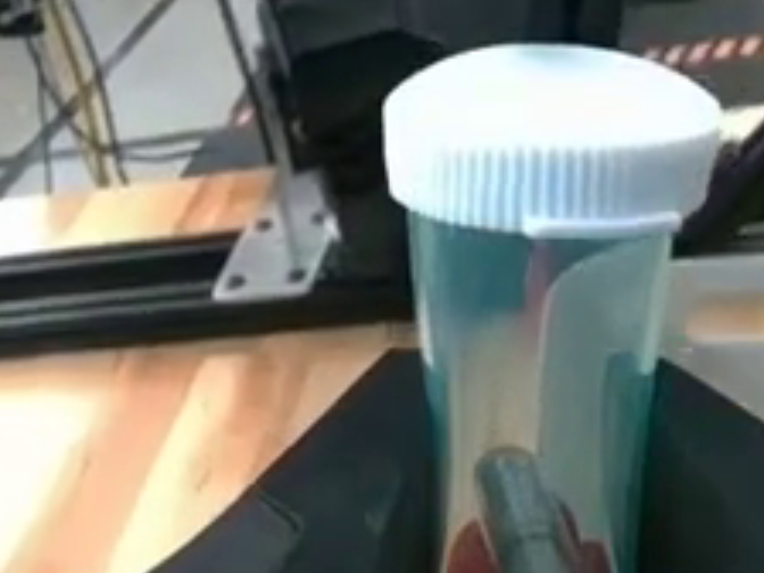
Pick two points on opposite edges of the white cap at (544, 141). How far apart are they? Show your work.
Actual span ≈ 2.5 cm
Opposite edges: (387, 141), (717, 141)
Span in the image = 717 - 387 = 330 px
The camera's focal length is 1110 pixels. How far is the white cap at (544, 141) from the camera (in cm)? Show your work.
Distance from the camera = focal length * actual span / span in the image = 1110 * 2.5 / 330 = 8.4 cm
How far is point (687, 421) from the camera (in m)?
0.09
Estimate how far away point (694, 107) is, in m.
0.09
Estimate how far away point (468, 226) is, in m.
0.08
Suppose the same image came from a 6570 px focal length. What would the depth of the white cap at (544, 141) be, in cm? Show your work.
Distance from the camera = focal length * actual span / span in the image = 6570 * 2.5 / 330 = 49.8 cm
